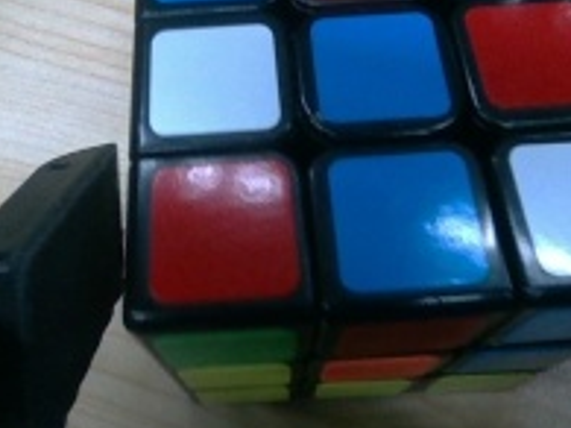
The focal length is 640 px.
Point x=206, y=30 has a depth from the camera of 7 cm.
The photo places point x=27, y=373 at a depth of 6 cm.
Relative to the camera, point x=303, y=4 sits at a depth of 7 cm.
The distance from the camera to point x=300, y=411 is 11 cm.
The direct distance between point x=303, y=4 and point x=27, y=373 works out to 5 cm.
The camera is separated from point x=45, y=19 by 15 cm.
